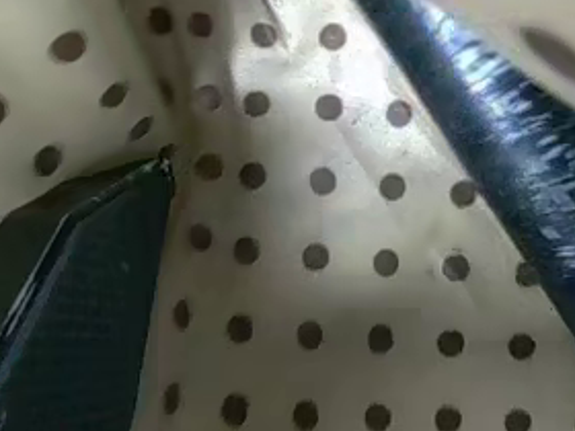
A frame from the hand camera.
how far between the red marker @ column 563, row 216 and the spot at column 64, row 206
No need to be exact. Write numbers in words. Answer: Five centimetres.
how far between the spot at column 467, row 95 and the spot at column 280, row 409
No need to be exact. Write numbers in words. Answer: Four centimetres.
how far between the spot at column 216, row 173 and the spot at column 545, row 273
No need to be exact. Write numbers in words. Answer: Four centimetres.
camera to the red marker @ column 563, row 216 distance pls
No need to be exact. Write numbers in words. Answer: Nine centimetres.
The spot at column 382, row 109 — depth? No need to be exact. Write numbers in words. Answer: Ten centimetres.
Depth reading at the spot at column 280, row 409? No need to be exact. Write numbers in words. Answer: Ten centimetres.
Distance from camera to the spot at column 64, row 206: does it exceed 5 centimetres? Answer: Yes.
